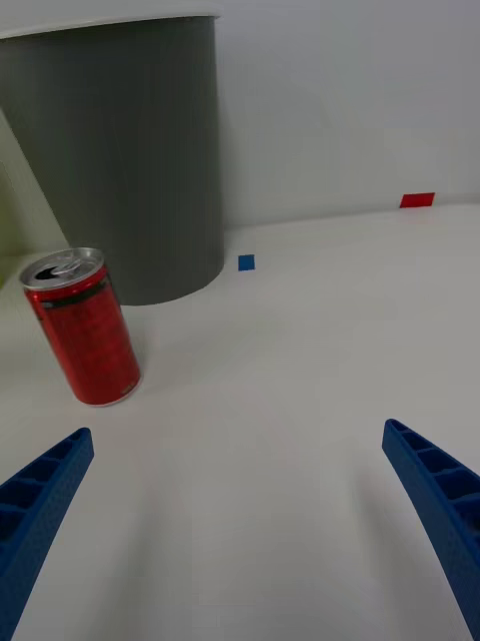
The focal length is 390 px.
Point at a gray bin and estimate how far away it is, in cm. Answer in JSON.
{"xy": [127, 143], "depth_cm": 30.6}
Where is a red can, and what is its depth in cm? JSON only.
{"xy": [77, 303], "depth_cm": 24.0}
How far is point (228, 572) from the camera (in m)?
0.190
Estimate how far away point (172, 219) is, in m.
0.357
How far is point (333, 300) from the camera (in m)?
0.370
